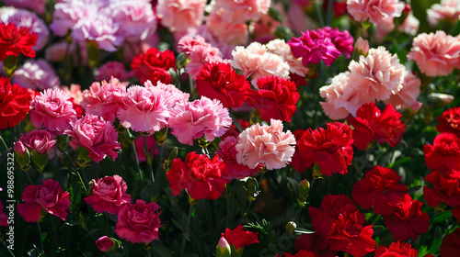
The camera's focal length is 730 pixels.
Distance (the light pink carnation at <199, 120>, the red carnation at <197, 176>) - 5.5 centimetres
camera-to-light pink carnation at <199, 120> distance - 68.7 centimetres
estimated depth of the point at <133, 34> - 98.6 centimetres
Euclidean distance the crimson carnation at <376, 126> to the point at <374, 76> - 6.2 centimetres
the red carnation at <197, 176> depth (from camera) - 66.7 centimetres
the point at <195, 7> vs the crimson carnation at <376, 126> depth delta - 22.7 centimetres
